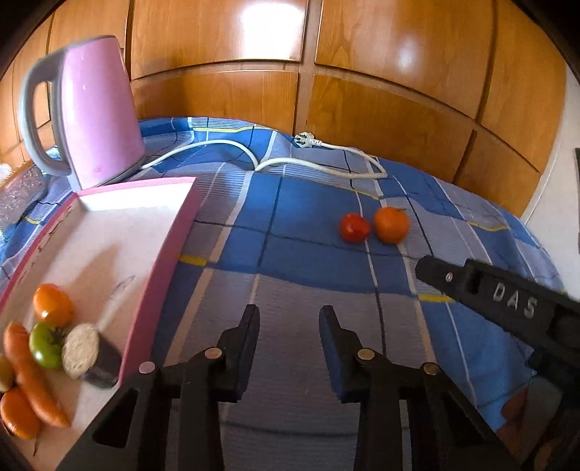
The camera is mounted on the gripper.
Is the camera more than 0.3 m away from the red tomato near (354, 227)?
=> Nope.
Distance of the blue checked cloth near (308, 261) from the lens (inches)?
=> Approximately 7.2 in.
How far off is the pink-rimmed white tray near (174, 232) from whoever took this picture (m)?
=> Approximately 0.148 m.
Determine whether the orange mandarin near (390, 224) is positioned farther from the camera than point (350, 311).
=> Yep.
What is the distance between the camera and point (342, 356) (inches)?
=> Approximately 3.0 in.
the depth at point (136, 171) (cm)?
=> Approximately 26.8 cm.
